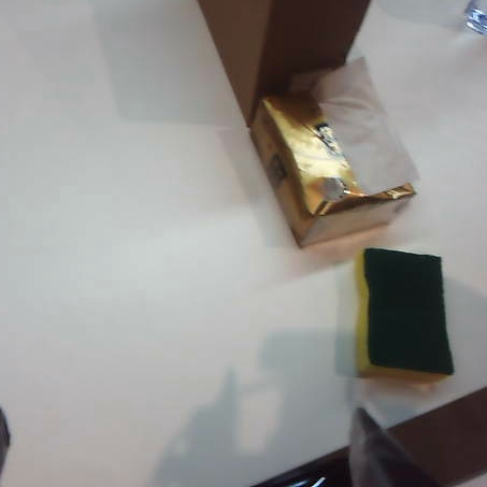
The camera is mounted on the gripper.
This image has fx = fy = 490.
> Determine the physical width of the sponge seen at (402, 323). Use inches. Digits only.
2.7
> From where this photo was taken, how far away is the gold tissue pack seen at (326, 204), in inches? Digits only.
16.1
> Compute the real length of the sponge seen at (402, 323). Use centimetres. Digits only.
10.5
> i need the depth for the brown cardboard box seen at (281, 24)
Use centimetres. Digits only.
39.3
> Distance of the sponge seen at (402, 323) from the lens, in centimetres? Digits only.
39.9
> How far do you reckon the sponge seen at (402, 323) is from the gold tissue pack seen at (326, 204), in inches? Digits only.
4.5
